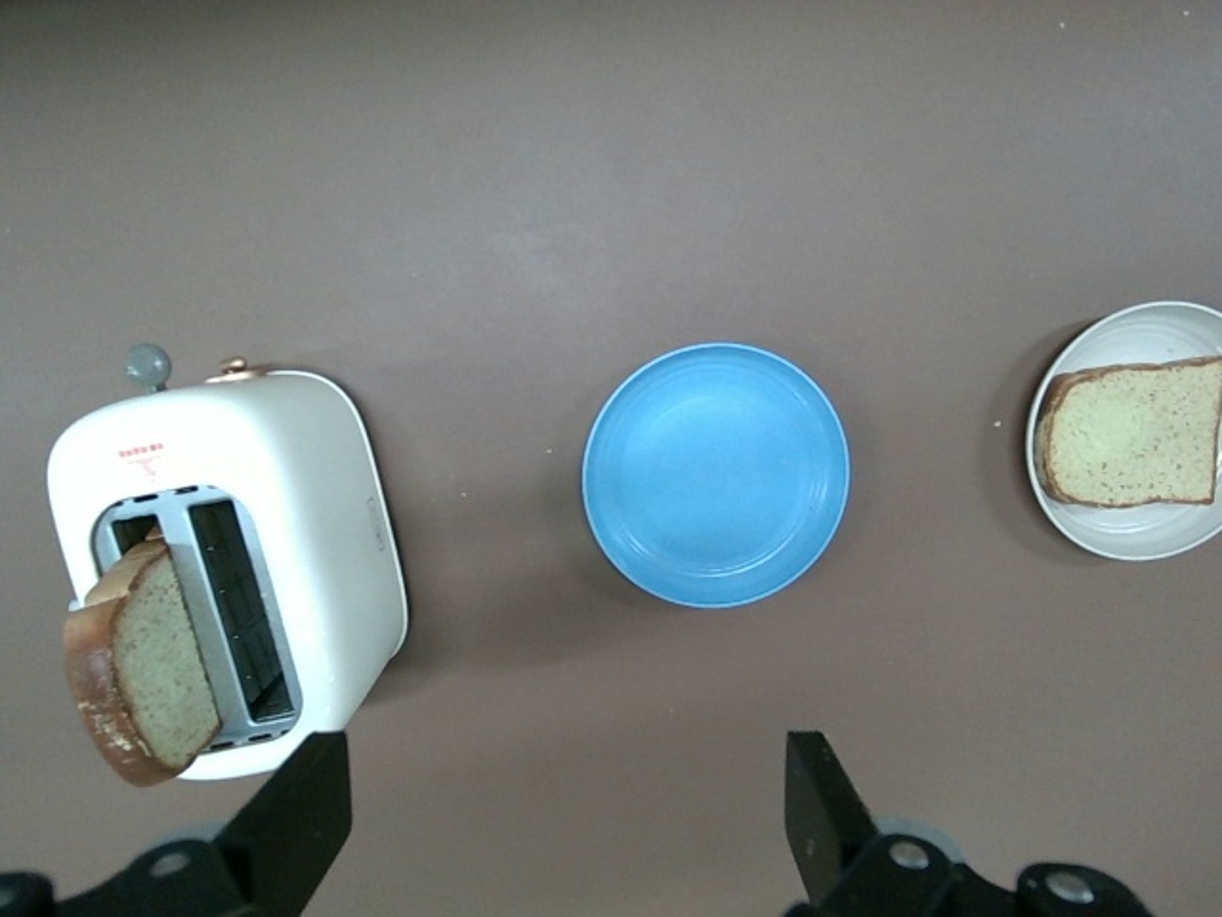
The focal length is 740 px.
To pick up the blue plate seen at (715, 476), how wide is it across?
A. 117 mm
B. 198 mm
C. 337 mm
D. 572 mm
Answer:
B.
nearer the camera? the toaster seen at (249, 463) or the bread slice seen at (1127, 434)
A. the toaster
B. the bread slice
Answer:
A.
